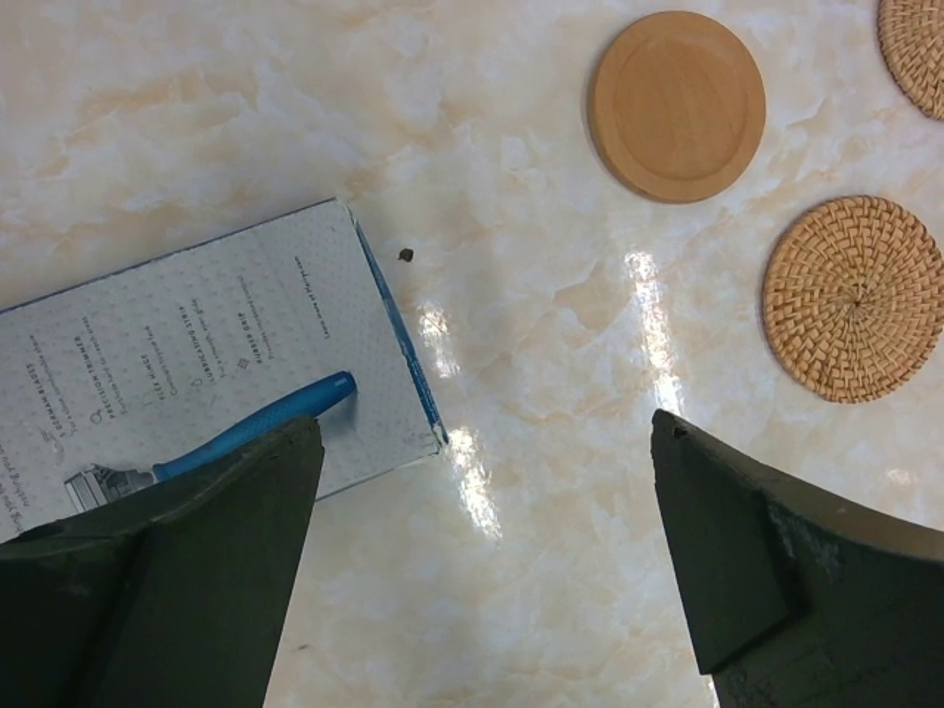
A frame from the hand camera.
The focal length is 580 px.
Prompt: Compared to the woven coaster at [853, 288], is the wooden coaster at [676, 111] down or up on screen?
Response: up

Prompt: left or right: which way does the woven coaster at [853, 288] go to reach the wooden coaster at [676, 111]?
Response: left

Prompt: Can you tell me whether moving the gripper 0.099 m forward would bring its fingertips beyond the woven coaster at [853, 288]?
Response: no

